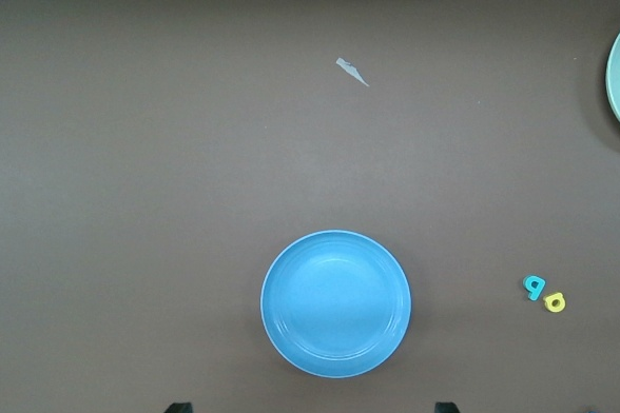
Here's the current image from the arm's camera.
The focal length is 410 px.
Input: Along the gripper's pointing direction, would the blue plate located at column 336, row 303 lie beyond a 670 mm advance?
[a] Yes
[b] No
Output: b
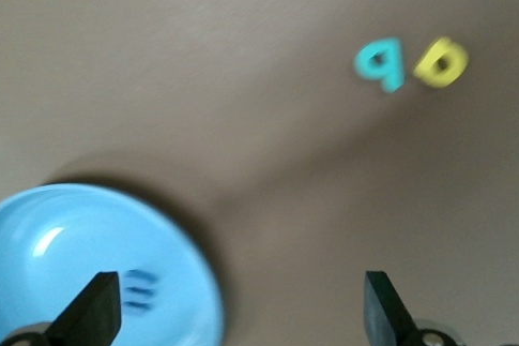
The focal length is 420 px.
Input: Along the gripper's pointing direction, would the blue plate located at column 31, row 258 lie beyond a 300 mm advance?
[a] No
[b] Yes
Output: a
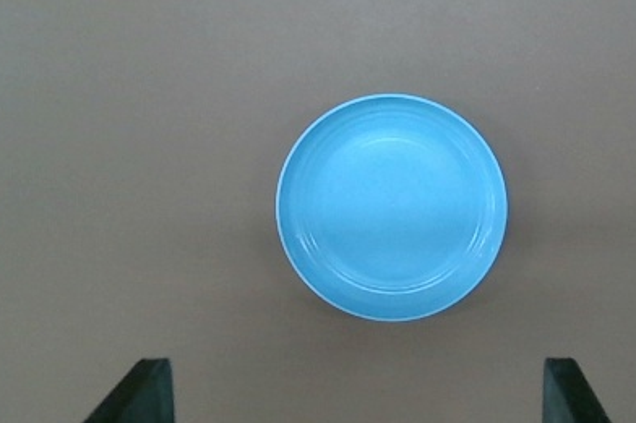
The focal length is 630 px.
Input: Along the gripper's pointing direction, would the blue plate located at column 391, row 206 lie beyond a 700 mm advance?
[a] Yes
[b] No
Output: b
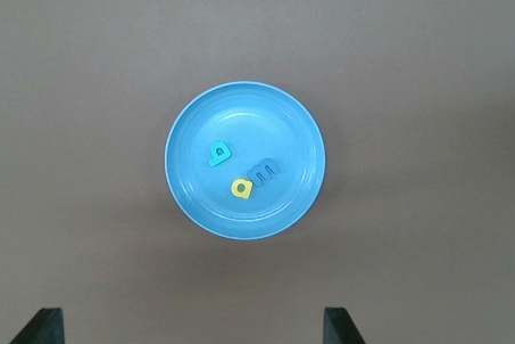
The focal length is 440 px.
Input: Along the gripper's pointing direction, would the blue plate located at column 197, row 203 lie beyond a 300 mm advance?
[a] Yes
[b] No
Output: a
